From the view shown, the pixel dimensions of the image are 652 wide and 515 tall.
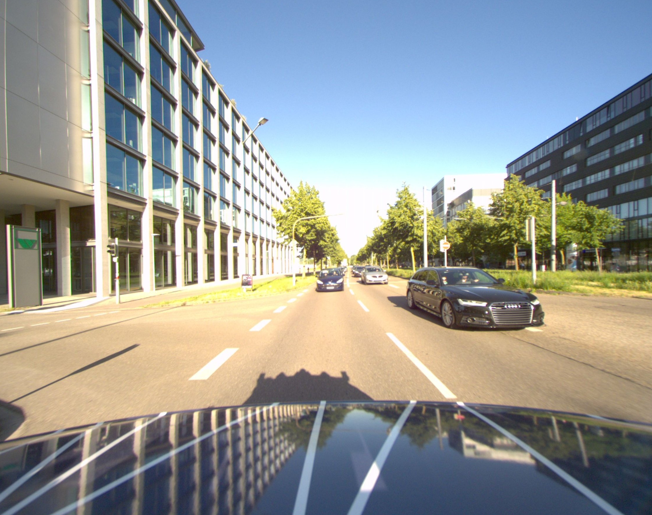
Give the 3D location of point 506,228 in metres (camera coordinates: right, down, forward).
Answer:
(19.98, -3.13, 29.90)

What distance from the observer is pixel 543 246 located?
1547 inches

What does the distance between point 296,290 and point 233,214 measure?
22.7 m

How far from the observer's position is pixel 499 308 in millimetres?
6207

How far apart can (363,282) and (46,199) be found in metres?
23.4

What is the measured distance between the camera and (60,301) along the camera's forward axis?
16.0 meters

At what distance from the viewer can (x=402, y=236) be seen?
31641 mm

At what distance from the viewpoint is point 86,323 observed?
9153 mm

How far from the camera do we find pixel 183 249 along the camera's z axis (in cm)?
2567

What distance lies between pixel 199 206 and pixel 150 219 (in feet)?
26.5

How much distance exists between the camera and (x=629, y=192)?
4218 centimetres

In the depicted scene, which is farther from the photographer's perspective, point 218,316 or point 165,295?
point 165,295

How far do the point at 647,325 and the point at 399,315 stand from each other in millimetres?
6034

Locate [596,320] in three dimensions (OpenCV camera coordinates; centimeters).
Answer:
(750, 175, 739)

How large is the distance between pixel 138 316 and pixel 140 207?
47.2 ft

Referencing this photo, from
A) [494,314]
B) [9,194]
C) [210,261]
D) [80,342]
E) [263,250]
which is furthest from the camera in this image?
[263,250]

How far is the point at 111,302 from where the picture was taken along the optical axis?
15407 mm

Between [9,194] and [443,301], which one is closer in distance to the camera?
[443,301]

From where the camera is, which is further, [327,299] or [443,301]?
[327,299]

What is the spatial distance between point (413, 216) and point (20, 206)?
34.9 meters

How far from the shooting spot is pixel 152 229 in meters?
21.7

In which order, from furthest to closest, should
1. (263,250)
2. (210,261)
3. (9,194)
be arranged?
1. (263,250)
2. (210,261)
3. (9,194)

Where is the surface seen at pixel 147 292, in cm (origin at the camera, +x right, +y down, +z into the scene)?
(-1404, 277, 2074)
